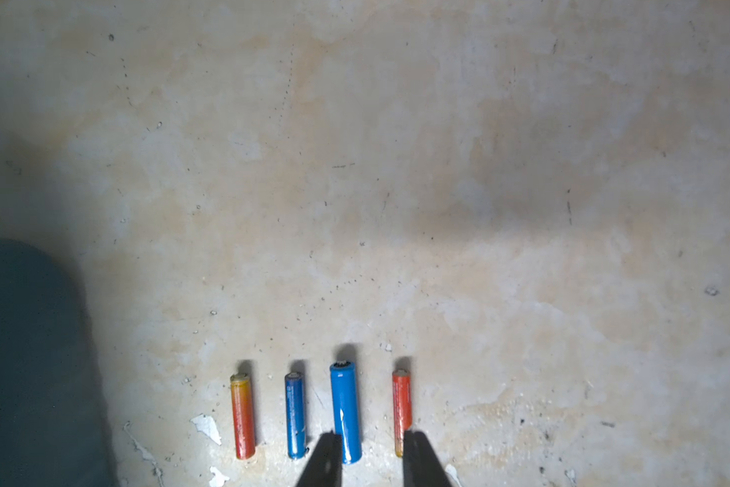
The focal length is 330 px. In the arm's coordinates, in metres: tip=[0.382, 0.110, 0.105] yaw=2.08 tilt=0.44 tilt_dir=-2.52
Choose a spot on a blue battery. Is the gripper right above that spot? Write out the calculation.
Blue battery: at (342, 370)
Going straight down, the gripper lands at: (366, 355)
Error right in the picture ≈ -0.012 m
Error up in the picture ≈ -0.003 m
Picture right, in the arm's axes = (cos(yaw), sin(yaw)) = (cos(2.08), sin(2.08)) = (-0.487, 0.873)
Picture up, in the arm's axes = (-sin(yaw), cos(yaw)) = (-0.873, -0.487)
Move = error right · picture right + error up · picture up = -0.012 · (-0.487, 0.873) + (-0.003) · (-0.873, -0.487) = (0.008, -0.009) m
New position = tip + move = (0.382, 0.110) + (0.008, -0.009) = (0.390, 0.101) m
Distance to move = √(0.008² + (-0.009)²) = 0.012 m
Lined up (within 0.02 m)? 0.012 < 0.02, so yes
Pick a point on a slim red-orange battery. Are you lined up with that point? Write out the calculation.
Slim red-orange battery: at (243, 411)
Going straight down, the gripper lands at: (366, 355)
Error right in the picture ≈ -0.067 m
Error up in the picture ≈ -0.027 m
Picture right, in the arm's axes = (cos(yaw), sin(yaw)) = (cos(2.08), sin(2.08)) = (-0.487, 0.873)
Picture up, in the arm's axes = (-sin(yaw), cos(yaw)) = (-0.873, -0.487)
Move = error right · picture right + error up · picture up = -0.067 · (-0.487, 0.873) + (-0.027) · (-0.873, -0.487) = (0.056, -0.045) m
New position = tip + move = (0.382, 0.110) + (0.056, -0.045) = (0.438, 0.065) m
Distance to move = √(0.056² + (-0.045)²) = 0.072 m
Lined up (within 0.02 m)? 0.072 ≥ 0.02, so no
